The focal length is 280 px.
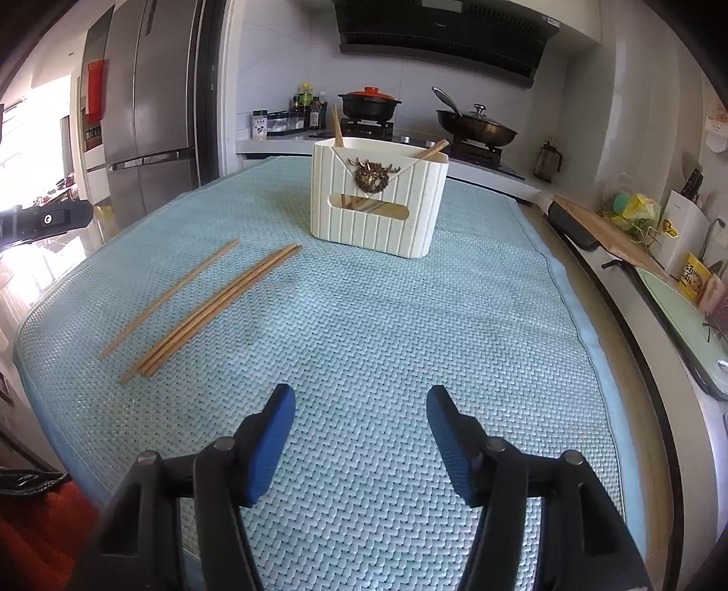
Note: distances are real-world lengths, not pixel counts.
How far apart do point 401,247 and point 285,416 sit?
0.269m

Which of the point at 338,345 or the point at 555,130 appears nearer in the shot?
the point at 338,345

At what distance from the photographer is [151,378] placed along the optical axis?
0.170 metres

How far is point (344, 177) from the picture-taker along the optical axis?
0.291 m

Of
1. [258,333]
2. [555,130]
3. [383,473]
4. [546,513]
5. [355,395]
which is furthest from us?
[555,130]

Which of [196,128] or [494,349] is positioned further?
[196,128]

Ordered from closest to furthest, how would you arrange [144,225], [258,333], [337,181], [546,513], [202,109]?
[546,513] → [258,333] → [337,181] → [144,225] → [202,109]

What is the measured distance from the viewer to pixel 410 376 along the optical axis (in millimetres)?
206

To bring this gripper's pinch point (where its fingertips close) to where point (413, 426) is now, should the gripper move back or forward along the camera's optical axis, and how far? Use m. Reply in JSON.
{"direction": "forward", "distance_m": 0.045}

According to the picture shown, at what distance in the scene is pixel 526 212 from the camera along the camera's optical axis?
24.45 inches

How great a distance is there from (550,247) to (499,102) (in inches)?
38.70

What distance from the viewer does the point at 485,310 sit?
279 mm

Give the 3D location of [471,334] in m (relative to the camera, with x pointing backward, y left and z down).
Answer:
(-0.246, -0.104, 0.019)

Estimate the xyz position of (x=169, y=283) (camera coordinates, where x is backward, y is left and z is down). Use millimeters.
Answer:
(-263, 215, -35)

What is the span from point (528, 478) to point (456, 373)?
6.21 inches

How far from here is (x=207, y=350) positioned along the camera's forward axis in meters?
0.199

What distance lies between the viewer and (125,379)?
0.163 m

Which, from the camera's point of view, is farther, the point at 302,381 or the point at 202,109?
the point at 202,109

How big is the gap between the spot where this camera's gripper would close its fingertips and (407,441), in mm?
65

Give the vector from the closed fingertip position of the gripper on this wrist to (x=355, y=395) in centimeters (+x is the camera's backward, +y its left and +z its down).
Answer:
(-6.0, 0.4, 2.0)

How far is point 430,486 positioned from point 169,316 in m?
0.262

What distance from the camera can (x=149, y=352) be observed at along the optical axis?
0.188 meters

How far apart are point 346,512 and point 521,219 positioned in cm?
65.9

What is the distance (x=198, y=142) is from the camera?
74.2 cm

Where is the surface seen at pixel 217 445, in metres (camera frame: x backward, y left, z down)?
(-0.072, 0.044, 0.041)

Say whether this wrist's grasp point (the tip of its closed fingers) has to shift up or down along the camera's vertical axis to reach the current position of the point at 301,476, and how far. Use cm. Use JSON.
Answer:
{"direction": "down", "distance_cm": 5.8}

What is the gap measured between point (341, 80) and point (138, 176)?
3.570ft
